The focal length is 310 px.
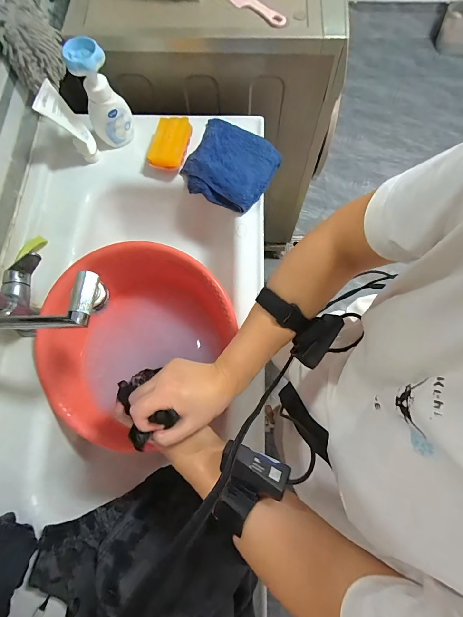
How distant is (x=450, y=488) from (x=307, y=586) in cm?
15.4

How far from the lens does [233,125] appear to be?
689mm

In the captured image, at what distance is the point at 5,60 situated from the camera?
1.906 feet

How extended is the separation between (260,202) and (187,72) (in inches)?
13.95

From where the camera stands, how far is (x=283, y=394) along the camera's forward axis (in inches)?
21.47

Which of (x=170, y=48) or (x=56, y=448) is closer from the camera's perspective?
(x=56, y=448)

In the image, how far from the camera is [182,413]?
0.34m

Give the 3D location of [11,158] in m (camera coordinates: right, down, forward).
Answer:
(-0.439, -0.300, 0.619)

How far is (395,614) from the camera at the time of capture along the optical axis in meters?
0.20

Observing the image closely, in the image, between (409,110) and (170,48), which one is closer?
(170,48)

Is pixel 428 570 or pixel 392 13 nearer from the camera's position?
pixel 428 570

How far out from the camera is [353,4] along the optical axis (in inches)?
59.97

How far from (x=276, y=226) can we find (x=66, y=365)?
3.307 ft

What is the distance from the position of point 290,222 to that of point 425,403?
45.98 inches

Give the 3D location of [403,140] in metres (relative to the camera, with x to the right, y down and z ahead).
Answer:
(0.944, -0.923, 1.704)

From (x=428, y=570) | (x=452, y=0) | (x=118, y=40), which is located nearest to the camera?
(x=428, y=570)

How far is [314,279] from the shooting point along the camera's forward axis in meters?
0.34

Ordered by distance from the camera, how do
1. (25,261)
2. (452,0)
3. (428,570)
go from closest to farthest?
1. (428,570)
2. (25,261)
3. (452,0)

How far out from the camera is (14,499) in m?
0.50

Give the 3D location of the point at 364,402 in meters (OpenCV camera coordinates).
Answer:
(0.140, 0.099, 0.326)

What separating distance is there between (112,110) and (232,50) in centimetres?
28.4

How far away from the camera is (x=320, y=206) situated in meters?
1.64

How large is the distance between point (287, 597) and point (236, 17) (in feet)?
3.02
